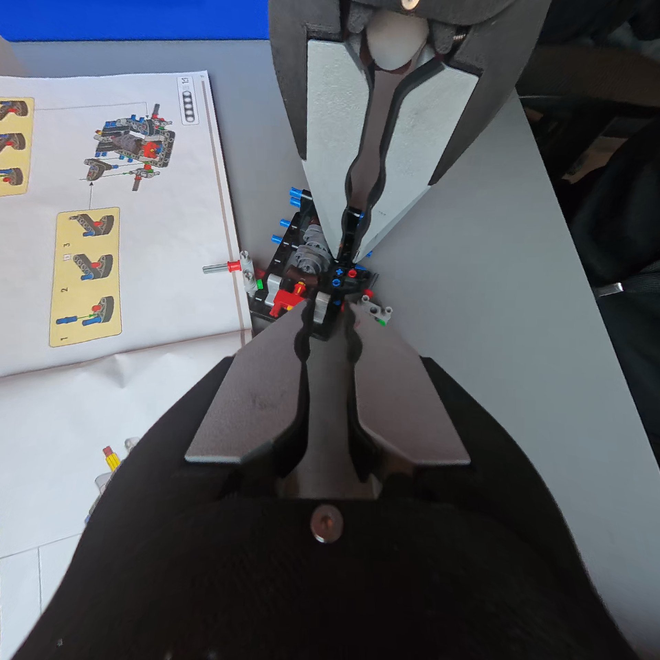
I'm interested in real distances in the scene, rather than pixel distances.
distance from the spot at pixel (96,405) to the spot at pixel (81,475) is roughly 3.5 cm
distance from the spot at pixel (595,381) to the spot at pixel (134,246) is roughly 33.4 cm
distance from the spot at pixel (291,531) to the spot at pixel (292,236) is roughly 17.9 cm
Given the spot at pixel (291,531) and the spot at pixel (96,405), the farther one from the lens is the spot at pixel (96,405).
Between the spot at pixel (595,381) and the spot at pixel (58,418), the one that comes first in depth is the spot at pixel (58,418).
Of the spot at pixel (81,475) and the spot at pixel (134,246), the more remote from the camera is the spot at pixel (134,246).
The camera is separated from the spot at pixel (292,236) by 19.4 cm.
